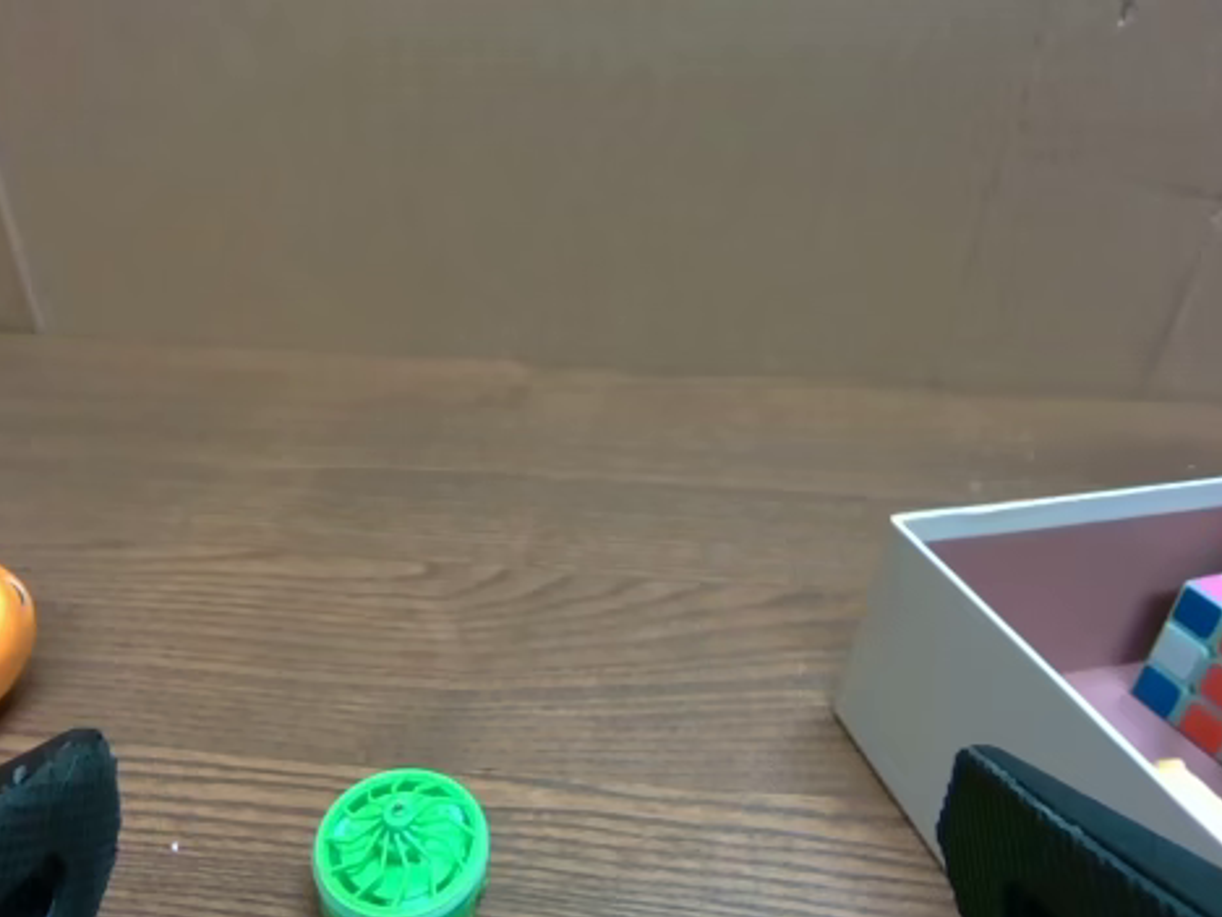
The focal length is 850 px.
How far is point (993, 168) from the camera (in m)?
0.52
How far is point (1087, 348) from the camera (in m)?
0.58
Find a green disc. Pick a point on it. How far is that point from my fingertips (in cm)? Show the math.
Where the fingertips would meet: at (530, 772), depth ≈ 9.5 cm
Green disc: at (403, 847), depth ≈ 24.2 cm
Forward = object depth − fingertip depth = 24.2 − 9.5 = 14.7 cm
Right of the fingertips ≈ -3.8 cm
Down from the fingertips ≈ 7.4 cm
Straight-line distance = √(forward² + right² + down²) = √(14.7² + (-3.8)² + 7.4²) = 16.9 cm
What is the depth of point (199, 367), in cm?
58.9
